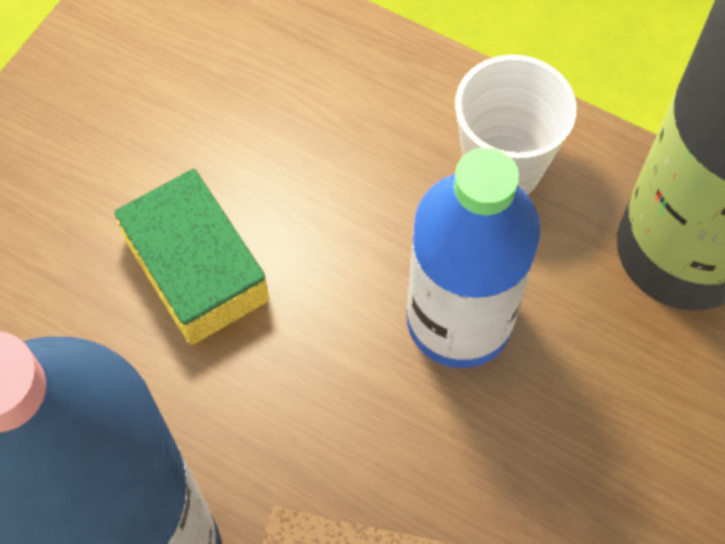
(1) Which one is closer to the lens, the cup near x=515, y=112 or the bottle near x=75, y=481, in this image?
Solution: the bottle
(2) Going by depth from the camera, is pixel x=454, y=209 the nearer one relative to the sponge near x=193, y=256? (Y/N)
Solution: Y
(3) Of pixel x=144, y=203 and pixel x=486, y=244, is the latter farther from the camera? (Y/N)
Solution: N
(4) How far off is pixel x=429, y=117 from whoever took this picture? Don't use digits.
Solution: eighty centimetres
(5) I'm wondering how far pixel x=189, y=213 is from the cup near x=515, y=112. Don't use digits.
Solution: twenty-two centimetres
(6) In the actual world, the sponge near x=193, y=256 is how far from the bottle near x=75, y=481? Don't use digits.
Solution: twenty-nine centimetres
